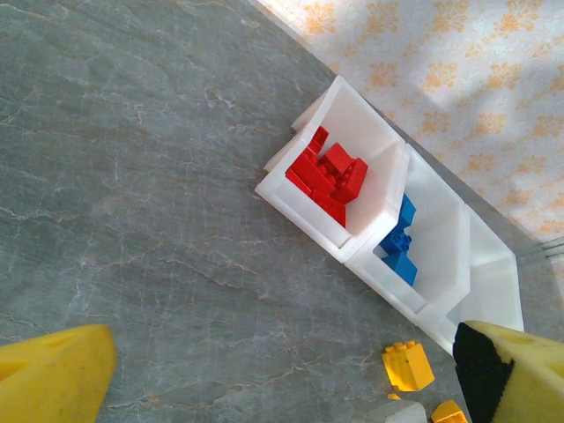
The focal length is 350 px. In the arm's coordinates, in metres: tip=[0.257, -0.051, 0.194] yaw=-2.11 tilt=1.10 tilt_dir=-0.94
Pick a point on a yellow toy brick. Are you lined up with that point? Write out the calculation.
Yellow toy brick: at (408, 367)
Going straight down, the gripper lands at: (115, 379)
Error right in the image ≈ 0.271 m
Error up in the image ≈ 0.018 m
Image right, in the arm's axes = (cos(yaw), sin(yaw)) = (cos(-2.11), sin(-2.11)) = (-0.513, -0.858)
Image up, in the arm's axes = (-sin(yaw), cos(yaw)) = (0.858, -0.513)
Move = error right × image right + error up × image up = 0.271 × (-0.513, -0.858) + 0.018 × (0.858, -0.513) = (-0.124, -0.242) m
Goal = tip + move = (0.257, -0.051) + (-0.124, -0.242) = (0.133, -0.293) m
Distance to move = √((-0.124)² + (-0.242)²) = 0.272 m
Lined up (within 0.02 m)? 0.272 ≥ 0.02, so no
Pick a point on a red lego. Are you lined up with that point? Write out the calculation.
Red lego: at (336, 159)
Going straight down, the gripper lands at: (115, 379)
Error right in the image ≈ 0.189 m
Error up in the image ≈ 0.241 m
Image right, in the arm's axes = (cos(yaw), sin(yaw)) = (cos(-2.11), sin(-2.11)) = (-0.513, -0.858)
Image up, in the arm's axes = (-sin(yaw), cos(yaw)) = (0.858, -0.513)
Move = error right × image right + error up × image up = 0.189 × (-0.513, -0.858) + 0.241 × (0.858, -0.513) = (0.110, -0.286) m
Goal = tip + move = (0.257, -0.051) + (0.110, -0.286) = (0.367, -0.337) m
Distance to move = √(0.110² + (-0.286)²) = 0.306 m
Lined up (within 0.02 m)? 0.306 ≥ 0.02, so no
